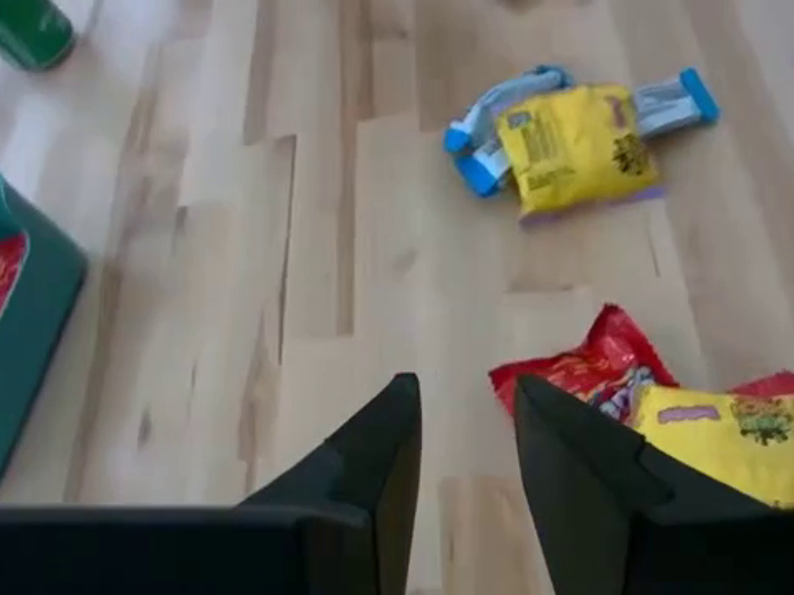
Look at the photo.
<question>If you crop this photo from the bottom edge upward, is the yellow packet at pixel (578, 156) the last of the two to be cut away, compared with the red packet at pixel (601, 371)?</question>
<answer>Yes.</answer>
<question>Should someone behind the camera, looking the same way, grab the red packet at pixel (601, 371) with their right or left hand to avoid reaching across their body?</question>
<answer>Right.</answer>
